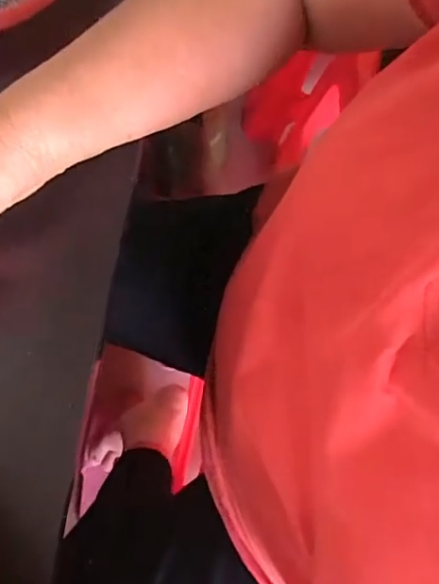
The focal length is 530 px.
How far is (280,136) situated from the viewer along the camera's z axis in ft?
3.46

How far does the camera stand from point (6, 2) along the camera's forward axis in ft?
1.07

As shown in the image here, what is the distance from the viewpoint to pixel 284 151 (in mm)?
1052

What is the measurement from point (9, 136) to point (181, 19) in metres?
0.11

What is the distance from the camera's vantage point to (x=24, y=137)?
9.52 inches

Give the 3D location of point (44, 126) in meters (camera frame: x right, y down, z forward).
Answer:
(-0.084, -0.081, 0.246)

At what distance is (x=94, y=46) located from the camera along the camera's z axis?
25.9 centimetres

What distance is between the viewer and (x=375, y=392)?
214mm

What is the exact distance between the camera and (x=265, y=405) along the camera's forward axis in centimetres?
27.8

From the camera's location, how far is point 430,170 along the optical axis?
0.21 meters

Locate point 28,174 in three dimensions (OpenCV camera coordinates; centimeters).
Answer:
(-9.2, -5.8, 24.9)

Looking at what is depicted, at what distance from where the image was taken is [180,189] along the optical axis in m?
1.14

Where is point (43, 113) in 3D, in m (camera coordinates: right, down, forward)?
(-0.084, -0.087, 0.245)
